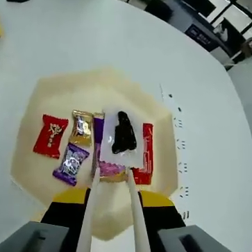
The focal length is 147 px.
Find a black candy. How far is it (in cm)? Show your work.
Location: (121, 133)
Edge pixels: (114, 132), (134, 132)
Size in pixels = 134 - 114 = 20 px
Real size ≈ 2.3 cm
Distance = focal length · real size / size in pixels = 147 · 2.3 / 20 = 16.9 cm
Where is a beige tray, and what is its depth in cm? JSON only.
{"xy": [30, 125], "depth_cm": 14.7}
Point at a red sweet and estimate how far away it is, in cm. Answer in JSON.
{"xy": [51, 135], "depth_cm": 15.0}
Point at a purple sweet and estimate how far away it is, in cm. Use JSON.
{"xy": [70, 163], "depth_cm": 15.0}
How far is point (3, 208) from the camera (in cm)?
11.1
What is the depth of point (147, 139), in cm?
19.3
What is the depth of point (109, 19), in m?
0.339
